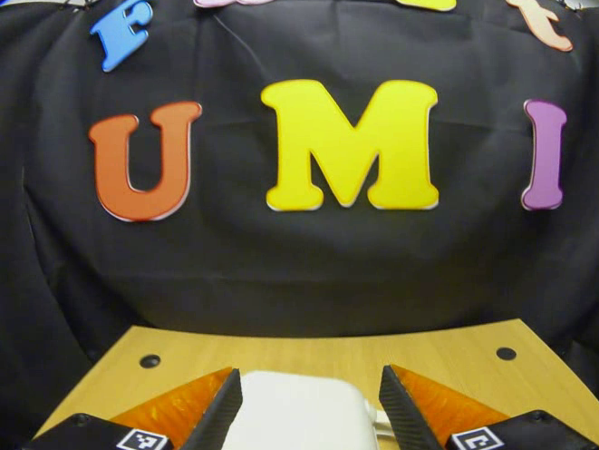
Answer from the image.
What's the distance between the surface at (136, 135) and the wooden table at (464, 355)?
86.7 cm
How long would a straight line from the surface at (230, 266) to the surface at (152, 61) be?
Approximately 53.9 cm.
How far from the camera would you say the surface at (186, 396) is?
8.8 cm from the camera.
Report the depth value at the wooden table at (464, 355).
It's about 48.1 cm away.
please estimate depth for the surface at (175, 181)
The depth is 51.4 cm.
